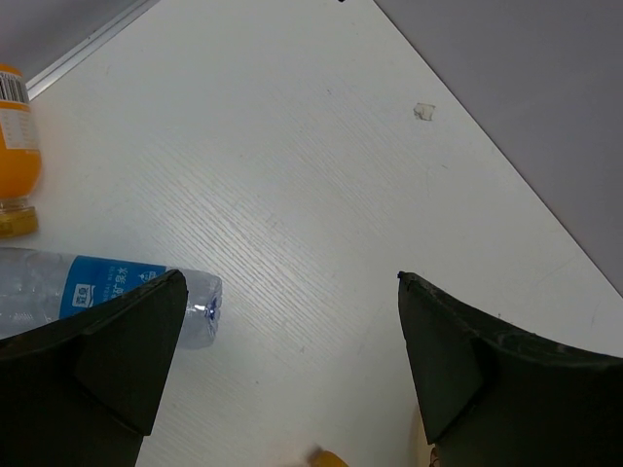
Estimate the distance between the camera and the surface at (440, 278). Report lengths in cm. Digits only.
44
Estimate the distance between the camera and the surface at (90, 123). Report lengths in cm. Digits only.
32
Estimate the distance between the camera and the surface at (18, 215). Report lengths in cm. Digits only.
27
Estimate the distance between the camera and the surface at (221, 71). Report lengths in cm. Digits only.
37
